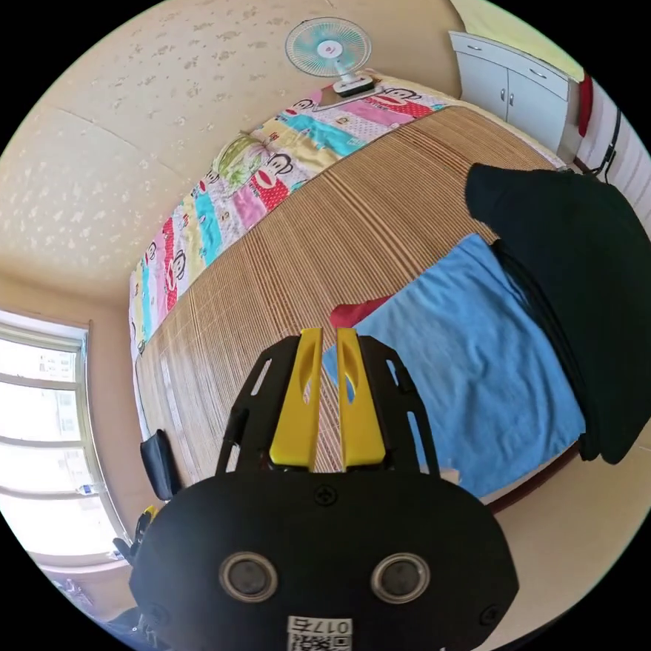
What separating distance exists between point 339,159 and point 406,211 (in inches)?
12.69

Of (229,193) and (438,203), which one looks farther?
(229,193)

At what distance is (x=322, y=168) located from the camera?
1.857 feet

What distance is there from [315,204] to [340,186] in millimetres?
92

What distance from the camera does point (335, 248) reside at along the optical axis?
1.583ft

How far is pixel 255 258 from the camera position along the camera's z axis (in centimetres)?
59.2

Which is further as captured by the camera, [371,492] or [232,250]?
[232,250]

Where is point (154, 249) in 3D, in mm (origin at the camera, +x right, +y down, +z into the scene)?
(-1108, -510, 1023)

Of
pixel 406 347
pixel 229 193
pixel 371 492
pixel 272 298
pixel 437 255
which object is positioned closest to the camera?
pixel 371 492

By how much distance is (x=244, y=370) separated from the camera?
0.539m

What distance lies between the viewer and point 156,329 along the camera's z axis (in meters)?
0.826

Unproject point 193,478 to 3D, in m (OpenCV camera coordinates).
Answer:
(-0.529, 0.599, 0.582)

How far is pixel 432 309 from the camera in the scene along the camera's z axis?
22.9 cm

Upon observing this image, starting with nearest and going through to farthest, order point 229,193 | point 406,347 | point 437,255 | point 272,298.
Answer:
point 406,347, point 437,255, point 272,298, point 229,193

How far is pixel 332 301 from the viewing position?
461 mm

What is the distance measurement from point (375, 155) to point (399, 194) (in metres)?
0.196

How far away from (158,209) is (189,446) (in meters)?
1.362

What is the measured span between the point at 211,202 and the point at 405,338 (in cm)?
103.6

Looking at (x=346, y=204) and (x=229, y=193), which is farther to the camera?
(x=229, y=193)

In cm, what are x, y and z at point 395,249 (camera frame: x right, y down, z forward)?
(15.4, -16.9, 43.0)

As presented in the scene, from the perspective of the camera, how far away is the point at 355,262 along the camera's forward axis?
457 millimetres

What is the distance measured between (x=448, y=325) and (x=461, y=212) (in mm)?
366

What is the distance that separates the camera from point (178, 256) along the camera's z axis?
0.836 m
